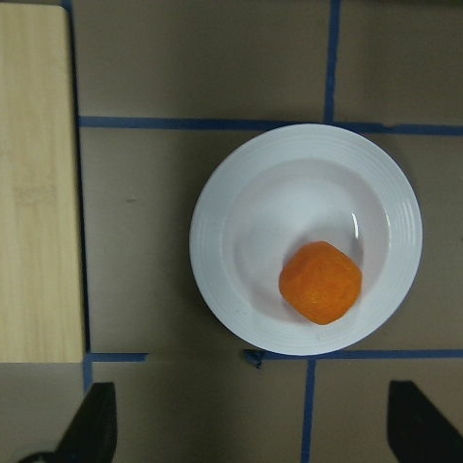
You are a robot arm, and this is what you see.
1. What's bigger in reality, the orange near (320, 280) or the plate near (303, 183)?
the plate
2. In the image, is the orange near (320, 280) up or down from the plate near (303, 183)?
down
